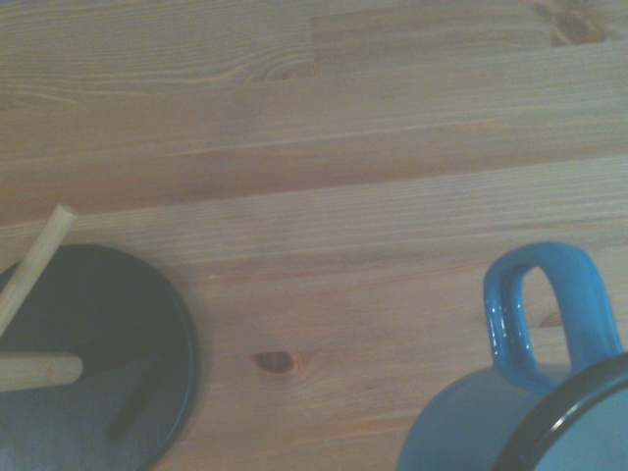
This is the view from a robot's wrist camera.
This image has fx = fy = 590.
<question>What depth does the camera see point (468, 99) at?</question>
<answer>about 0.404 m</answer>
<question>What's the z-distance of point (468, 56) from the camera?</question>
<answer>about 0.410 m</answer>
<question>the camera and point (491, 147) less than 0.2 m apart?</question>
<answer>no</answer>
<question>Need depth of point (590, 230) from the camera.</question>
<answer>about 0.384 m</answer>
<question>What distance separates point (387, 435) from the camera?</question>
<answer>about 0.369 m</answer>
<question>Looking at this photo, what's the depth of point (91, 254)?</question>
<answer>about 0.389 m</answer>
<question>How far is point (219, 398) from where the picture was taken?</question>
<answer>about 0.379 m</answer>
